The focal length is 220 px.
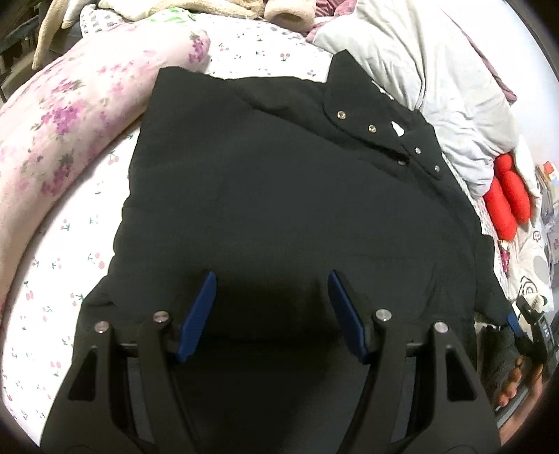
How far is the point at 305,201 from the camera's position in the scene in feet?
0.576

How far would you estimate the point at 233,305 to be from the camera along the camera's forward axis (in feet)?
0.425

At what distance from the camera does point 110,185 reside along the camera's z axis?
14.5 centimetres

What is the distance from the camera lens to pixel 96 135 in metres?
0.126

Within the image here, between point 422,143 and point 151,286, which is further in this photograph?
point 422,143

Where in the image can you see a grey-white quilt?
(437,87)

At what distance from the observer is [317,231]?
0.169 meters

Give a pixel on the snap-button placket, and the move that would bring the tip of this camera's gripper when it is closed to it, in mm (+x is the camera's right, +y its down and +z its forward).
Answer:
[384, 136], offset (150, -142, 107)

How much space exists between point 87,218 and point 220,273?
0.404ft

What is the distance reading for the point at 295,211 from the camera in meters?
0.170

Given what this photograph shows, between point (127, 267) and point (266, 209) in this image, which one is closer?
point (127, 267)

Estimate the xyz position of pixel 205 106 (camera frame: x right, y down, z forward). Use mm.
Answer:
(-58, -101, 167)

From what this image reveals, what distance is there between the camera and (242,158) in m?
0.168

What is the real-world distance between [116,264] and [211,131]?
5.04 inches

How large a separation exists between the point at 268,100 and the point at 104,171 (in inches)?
6.83

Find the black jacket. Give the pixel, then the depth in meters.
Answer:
(280, 182), 0.174 meters

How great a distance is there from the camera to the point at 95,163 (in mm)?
143

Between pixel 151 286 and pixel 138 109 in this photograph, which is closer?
pixel 151 286

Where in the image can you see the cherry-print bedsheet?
(70, 251)

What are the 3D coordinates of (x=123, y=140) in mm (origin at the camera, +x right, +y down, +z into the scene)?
(-141, -74, 159)

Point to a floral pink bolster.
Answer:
[70, 115]

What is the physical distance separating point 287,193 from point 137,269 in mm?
126
